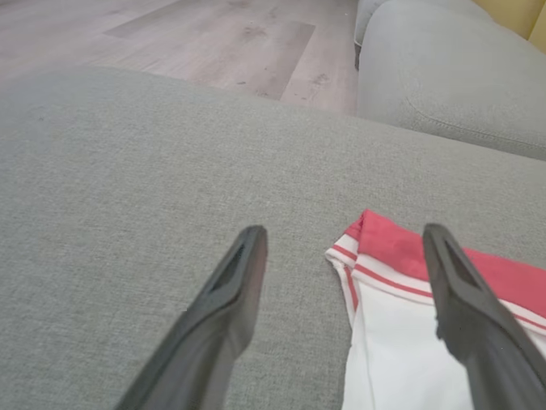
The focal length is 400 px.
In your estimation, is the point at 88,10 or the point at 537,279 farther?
the point at 88,10

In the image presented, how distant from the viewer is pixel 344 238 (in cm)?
25.7

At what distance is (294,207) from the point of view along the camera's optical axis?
0.284 metres

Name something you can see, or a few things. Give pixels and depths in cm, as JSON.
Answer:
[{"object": "striped sleeve", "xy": [408, 351], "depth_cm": 19.0}]

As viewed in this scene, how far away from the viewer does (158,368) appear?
0.067m

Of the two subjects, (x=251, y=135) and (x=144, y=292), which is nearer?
(x=144, y=292)

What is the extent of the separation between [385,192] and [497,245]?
94mm

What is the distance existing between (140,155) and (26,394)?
0.597ft

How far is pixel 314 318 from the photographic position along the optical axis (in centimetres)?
21.3

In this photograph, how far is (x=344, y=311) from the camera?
21.7 centimetres

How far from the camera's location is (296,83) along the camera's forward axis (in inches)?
59.75

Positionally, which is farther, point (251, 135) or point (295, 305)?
point (251, 135)

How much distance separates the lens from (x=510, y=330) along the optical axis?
0.065 metres

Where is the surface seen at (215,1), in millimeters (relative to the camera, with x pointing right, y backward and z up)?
(-320, -2316, 1159)

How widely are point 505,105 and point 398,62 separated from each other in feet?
0.832

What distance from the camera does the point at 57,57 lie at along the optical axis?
1372mm

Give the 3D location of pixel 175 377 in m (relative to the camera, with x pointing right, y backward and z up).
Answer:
(-0.015, -0.066, -0.028)

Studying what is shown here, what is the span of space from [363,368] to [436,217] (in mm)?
146
